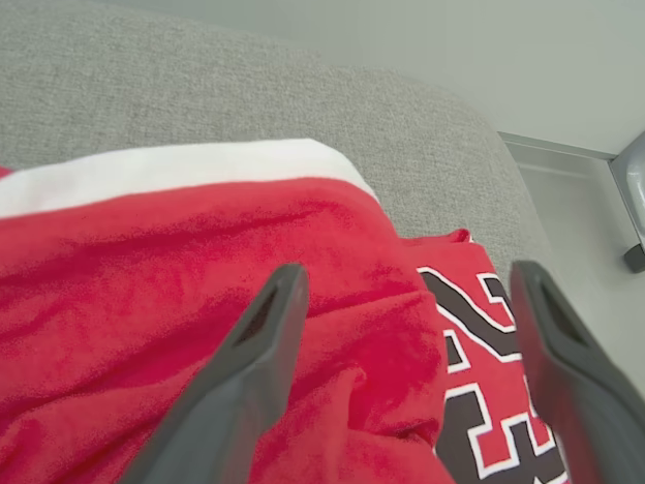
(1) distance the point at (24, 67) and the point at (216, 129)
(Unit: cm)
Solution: about 8.2 centimeters
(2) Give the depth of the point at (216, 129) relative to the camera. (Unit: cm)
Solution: about 24.2 centimeters
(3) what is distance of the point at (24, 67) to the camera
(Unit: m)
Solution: about 0.229 meters
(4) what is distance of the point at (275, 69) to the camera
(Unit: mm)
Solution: about 286 millimeters
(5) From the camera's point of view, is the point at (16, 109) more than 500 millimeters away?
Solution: no
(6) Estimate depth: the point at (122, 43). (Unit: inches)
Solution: about 10.0 inches
